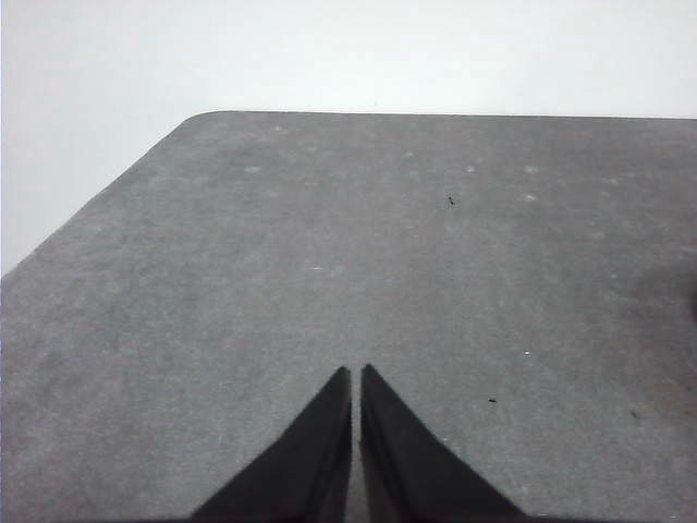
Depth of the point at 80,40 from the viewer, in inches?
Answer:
25.5 in
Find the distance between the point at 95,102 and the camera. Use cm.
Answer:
69.2 cm
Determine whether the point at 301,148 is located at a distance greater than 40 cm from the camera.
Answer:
yes
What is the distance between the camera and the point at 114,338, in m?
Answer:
0.307 m
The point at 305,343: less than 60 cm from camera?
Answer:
yes
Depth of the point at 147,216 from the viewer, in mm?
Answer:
441 mm
